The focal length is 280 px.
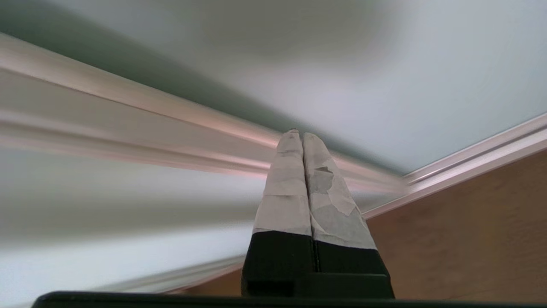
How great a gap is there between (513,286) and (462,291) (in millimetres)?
92

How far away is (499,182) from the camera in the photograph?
1.969 ft

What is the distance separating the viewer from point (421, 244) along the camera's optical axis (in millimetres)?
668

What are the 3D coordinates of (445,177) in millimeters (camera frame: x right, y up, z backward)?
(389, -53, -625)

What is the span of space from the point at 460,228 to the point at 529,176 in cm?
17.4

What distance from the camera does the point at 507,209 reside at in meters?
0.59

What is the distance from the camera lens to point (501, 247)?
0.58 m

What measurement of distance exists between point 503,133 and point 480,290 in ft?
1.12

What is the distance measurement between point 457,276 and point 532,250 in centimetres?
15.2

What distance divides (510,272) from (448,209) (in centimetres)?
16.3

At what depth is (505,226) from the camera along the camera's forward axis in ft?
1.92

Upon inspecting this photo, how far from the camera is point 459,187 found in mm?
639

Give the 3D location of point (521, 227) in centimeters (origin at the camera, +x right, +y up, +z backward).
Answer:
(51.5, -15.3, -57.0)

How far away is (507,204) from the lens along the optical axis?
23.11 inches

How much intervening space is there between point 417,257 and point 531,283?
20.5cm

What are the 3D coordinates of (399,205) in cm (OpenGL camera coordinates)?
(31.9, -13.3, -70.6)

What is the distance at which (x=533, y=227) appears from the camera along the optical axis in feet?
1.84

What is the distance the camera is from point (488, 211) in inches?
23.78
